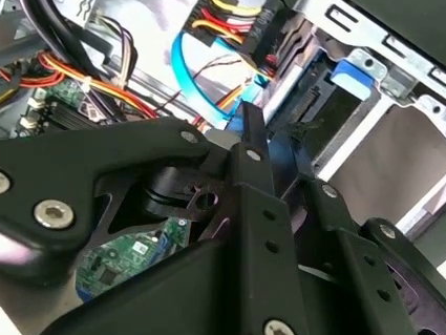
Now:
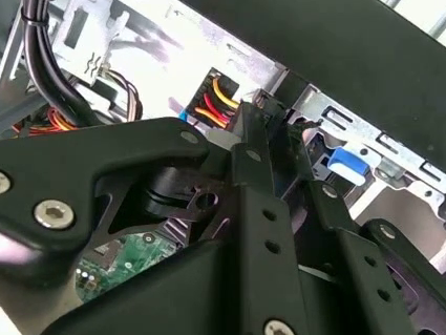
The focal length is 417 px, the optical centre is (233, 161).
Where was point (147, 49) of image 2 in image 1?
[142, 0]
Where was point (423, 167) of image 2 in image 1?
[432, 74]
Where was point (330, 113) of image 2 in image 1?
[333, 13]
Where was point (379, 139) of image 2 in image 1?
[385, 41]
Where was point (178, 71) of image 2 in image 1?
[174, 23]
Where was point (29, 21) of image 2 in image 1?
out of view
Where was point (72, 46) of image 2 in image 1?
out of view
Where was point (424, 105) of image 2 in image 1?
out of view
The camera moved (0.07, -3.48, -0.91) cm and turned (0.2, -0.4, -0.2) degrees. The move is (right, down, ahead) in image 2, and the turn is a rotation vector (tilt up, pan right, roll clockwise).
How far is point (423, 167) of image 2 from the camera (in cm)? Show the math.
Match in image 1: (432, 74)
Lens distortion: small
Without the rotation = (432, 74) rotated by (-0.2, 0.4, 0.2) degrees = (436, 76)
Disparity in y = 76 - 167 = -91 px
Pixels from centre = 76 - 161 = -85 px
Depth = (focal length * move down - pixels from centre * move ahead) / disparity = (417 * (-3.48) - (-85) * (-0.91)) / (-91) = (-1451.16 - 77.35) / (-91) = -1528.51 / (-91) = 16.8 cm
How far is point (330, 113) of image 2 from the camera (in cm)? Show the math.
Match in image 1: (333, 13)
Lens distortion: small
Without the rotation = (333, 13) rotated by (-0.2, 0.4, 0.2) degrees = (336, 15)
Disparity in y = 15 - 113 = -98 px
Pixels from centre = 15 - 161 = -146 px
Depth = (focal length * move down - pixels from centre * move ahead) / disparity = (417 * (-3.48) - (-146) * (-0.91)) / (-98) = (-1451.16 - 132.86) / (-98) = -1584.02 / (-98) = 16.2 cm
